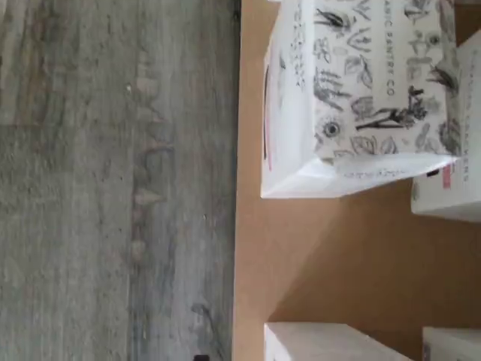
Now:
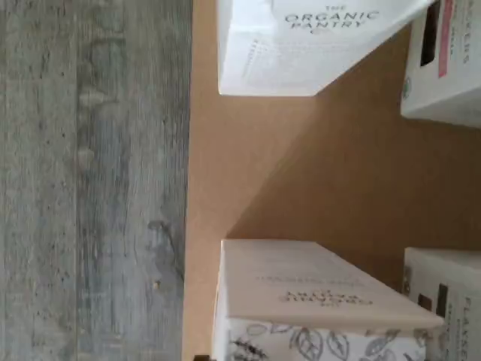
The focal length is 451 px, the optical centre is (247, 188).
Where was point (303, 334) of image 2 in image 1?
out of view
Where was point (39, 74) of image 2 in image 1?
[101, 179]
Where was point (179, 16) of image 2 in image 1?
[219, 128]
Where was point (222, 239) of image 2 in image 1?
[265, 322]
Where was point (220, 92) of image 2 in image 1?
[261, 196]
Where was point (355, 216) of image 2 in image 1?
[379, 299]
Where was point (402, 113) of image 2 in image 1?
[413, 211]
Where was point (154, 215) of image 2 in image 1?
[196, 299]
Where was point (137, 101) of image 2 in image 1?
[183, 199]
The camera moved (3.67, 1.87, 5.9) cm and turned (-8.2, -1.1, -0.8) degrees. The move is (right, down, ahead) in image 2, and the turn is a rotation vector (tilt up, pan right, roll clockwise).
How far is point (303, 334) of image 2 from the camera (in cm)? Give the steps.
Match in image 1: out of view, so can't triangulate
Estimated depth ≈ 12.4 cm
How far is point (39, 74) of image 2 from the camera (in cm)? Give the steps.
Match in image 1: (101, 179)
Lens distortion: small
With the camera's turn undone = (101, 179) rotated by (8.2, 1.1, 0.8) degrees = (109, 112)
Shift in x = 109 − 39 = 70 px
Pixels from centre = 109 − 247 = -138 px
Depth = (focal length × move right − pixels from centre × move ahead) ÷ shift = (451 × 3.67 − (-138) × 5.9) ÷ 70 = (1655.17 − (-814.2)) ÷ 70 = 2469.37 ÷ 70 = 35.3 cm
